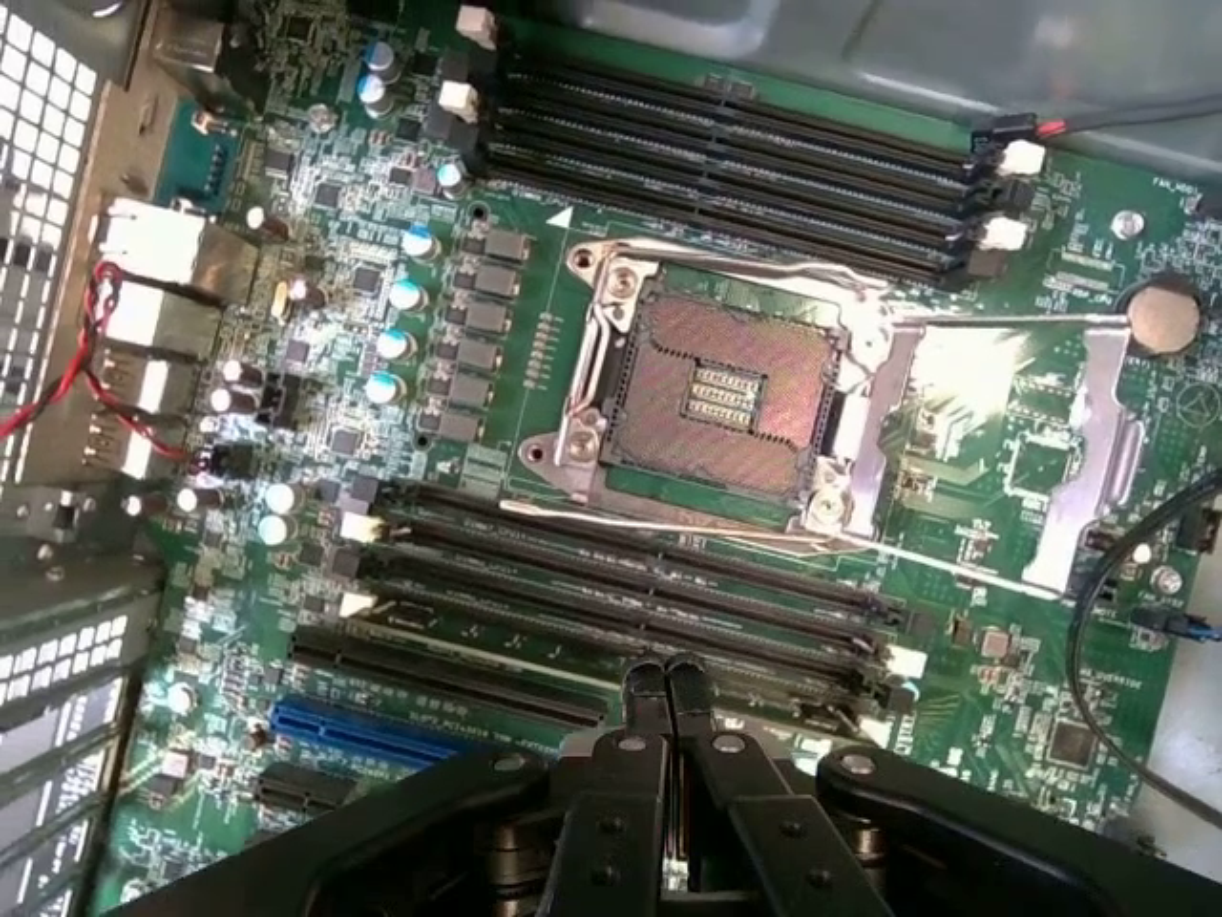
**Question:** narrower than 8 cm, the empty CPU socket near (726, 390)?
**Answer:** yes

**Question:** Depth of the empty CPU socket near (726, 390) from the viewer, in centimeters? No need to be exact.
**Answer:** Around 21 cm.

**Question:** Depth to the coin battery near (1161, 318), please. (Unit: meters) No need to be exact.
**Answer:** Estimated at 0.20 m.

